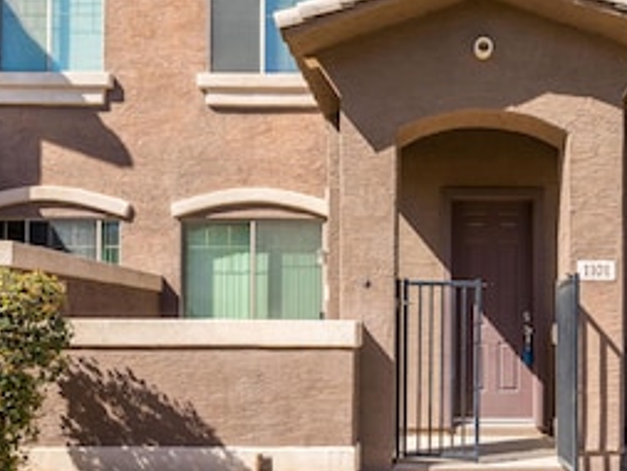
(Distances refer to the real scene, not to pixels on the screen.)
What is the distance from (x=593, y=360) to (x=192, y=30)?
7.39 metres

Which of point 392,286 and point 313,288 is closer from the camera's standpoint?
point 392,286

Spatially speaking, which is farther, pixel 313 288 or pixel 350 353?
pixel 313 288

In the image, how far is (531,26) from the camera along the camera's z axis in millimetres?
7832

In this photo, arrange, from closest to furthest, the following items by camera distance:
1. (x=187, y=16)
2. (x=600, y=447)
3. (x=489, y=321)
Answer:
1. (x=600, y=447)
2. (x=489, y=321)
3. (x=187, y=16)

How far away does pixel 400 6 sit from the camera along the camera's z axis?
25.4 ft

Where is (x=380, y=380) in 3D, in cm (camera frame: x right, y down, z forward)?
(69, 148, 756)

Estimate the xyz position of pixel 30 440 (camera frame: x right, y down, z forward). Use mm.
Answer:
(-2502, 1886, 7265)

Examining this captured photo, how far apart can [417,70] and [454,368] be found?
3.74 m

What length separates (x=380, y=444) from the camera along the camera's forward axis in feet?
24.6

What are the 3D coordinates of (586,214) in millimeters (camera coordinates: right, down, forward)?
(2819, -236, 7480)

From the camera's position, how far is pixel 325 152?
35.5 ft

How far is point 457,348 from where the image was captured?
31.5 ft

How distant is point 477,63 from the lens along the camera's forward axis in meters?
7.91

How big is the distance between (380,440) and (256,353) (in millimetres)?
1516

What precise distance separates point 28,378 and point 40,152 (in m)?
5.36

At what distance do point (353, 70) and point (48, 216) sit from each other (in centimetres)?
550

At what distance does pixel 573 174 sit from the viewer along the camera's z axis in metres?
7.59

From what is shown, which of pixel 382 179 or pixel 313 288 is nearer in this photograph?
pixel 382 179

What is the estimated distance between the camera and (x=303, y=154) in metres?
10.9

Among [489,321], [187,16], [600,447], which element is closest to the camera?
[600,447]

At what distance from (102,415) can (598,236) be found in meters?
5.26

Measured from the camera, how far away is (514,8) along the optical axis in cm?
789
